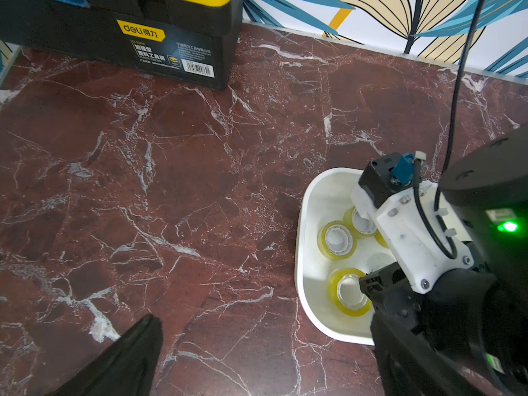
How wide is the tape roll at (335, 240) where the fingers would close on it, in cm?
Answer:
4.7 cm.
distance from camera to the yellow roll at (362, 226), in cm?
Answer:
29.0 cm.
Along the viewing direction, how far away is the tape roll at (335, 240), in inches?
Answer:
11.1 in.
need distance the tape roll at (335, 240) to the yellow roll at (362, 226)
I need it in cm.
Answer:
4.1 cm.
